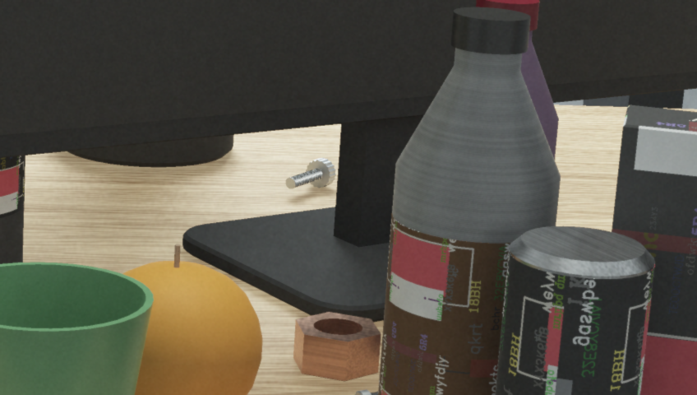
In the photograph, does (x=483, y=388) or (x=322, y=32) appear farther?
(x=322, y=32)

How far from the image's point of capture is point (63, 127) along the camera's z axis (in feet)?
3.096

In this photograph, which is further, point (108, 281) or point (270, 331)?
point (270, 331)

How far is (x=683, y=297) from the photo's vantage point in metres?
0.708

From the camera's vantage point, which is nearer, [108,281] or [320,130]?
[108,281]

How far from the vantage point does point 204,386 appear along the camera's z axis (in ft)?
2.624

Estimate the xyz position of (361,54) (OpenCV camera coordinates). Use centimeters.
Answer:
(0.7, -8.0, 104.7)

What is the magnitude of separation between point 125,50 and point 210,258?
6.44 inches

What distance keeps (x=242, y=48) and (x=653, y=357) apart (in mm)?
359

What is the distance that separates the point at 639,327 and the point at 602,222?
0.555 m

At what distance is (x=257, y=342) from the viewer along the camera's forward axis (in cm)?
82.2

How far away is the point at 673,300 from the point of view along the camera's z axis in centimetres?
70.9

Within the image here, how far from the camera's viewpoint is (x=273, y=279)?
1.025m

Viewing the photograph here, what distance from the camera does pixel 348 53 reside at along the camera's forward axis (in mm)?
1041

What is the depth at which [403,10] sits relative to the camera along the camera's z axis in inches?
41.63

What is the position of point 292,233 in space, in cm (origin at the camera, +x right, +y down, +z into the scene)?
(-3.3, 2.1, 111.3)

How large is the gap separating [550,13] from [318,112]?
17.5 centimetres
